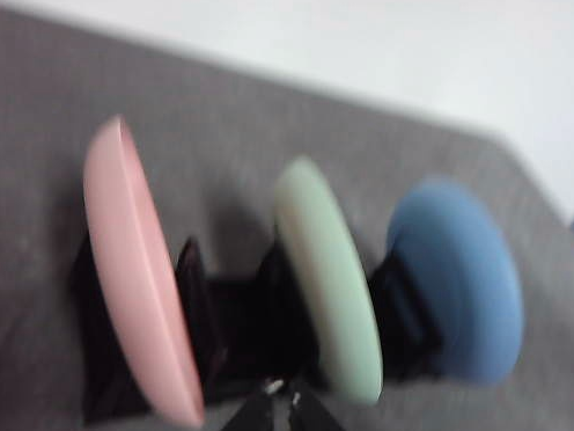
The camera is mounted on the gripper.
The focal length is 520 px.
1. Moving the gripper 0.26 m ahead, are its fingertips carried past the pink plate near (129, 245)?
Yes
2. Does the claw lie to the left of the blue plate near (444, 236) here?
Yes
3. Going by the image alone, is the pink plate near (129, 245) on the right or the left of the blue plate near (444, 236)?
left
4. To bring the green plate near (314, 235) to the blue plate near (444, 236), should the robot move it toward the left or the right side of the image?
right
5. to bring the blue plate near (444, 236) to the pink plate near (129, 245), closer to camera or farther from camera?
closer
